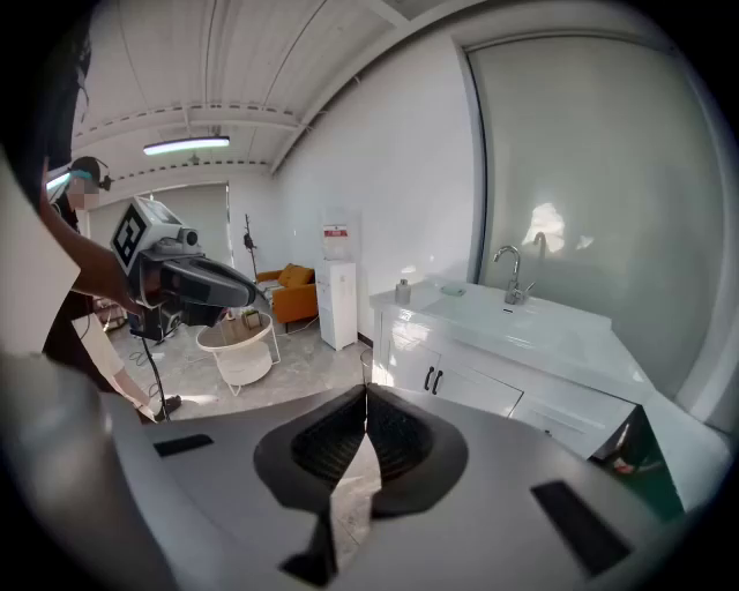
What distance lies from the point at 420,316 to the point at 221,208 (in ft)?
14.563

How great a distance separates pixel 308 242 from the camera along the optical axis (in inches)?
88.61

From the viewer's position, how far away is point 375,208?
1239 mm

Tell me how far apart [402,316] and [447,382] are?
29.4 centimetres

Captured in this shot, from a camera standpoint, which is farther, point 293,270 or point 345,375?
point 293,270

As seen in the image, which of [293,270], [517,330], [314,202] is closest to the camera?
[517,330]

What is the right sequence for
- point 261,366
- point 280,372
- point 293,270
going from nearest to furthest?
point 261,366 < point 280,372 < point 293,270

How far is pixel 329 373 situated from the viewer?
4.432ft

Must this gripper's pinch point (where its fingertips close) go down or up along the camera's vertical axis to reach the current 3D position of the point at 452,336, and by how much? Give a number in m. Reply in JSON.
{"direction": "down", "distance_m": 0.069}

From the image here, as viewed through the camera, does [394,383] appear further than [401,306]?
Yes

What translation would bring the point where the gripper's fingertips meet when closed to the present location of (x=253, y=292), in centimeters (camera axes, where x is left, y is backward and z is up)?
(12.1, -6.5, 5.7)

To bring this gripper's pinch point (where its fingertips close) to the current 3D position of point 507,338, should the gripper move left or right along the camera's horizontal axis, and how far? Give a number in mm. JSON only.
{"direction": "right", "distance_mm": 378}

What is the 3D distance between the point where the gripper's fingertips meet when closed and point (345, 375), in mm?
1375

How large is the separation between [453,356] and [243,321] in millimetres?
1380

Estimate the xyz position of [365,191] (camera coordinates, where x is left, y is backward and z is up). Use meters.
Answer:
(0.036, -1.276, 0.846)

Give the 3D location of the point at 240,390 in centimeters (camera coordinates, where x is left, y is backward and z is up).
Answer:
(98.3, -105.4, -72.0)

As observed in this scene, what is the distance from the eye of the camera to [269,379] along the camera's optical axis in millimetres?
1214

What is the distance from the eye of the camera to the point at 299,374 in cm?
130.8

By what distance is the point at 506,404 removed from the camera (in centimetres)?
40.0

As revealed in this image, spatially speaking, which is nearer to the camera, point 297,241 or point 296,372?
point 296,372

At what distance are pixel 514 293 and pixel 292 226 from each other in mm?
2989

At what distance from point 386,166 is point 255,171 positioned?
3550 mm

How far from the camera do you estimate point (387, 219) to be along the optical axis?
1185 millimetres

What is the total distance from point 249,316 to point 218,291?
46.84 inches

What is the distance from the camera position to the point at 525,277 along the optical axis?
725 millimetres

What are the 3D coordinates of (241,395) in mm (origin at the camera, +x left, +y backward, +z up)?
(946, -1016, -733)

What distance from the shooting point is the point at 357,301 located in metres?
1.670
